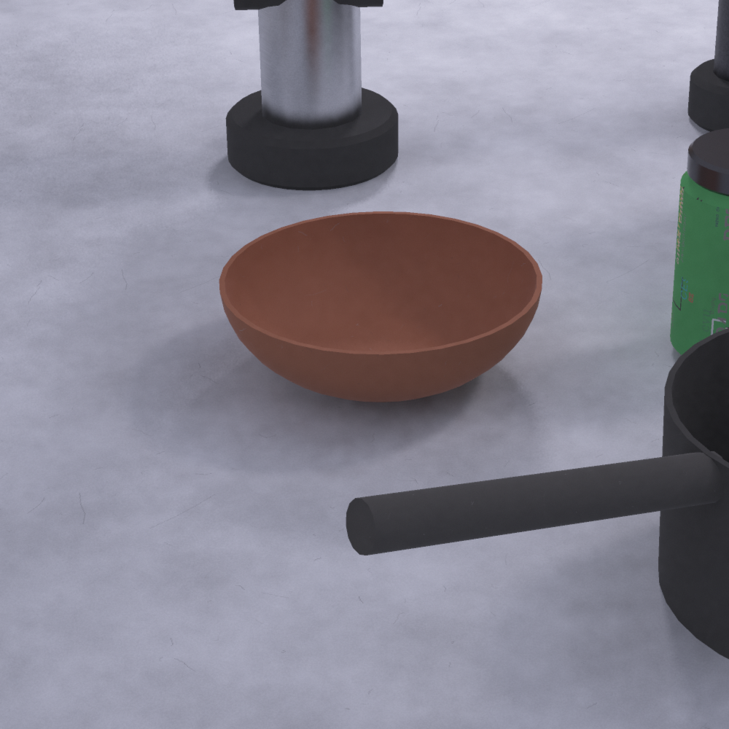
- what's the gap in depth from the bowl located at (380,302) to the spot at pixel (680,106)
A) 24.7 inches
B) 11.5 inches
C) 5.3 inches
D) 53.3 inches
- B)
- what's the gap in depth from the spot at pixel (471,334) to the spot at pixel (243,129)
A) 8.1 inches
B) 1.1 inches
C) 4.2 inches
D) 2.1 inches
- A)
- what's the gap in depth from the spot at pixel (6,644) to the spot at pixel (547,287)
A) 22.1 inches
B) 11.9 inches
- B)
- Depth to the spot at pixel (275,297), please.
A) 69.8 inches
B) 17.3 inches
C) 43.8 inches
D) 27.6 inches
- C)
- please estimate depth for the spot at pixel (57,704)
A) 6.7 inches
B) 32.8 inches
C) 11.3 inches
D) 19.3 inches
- B)
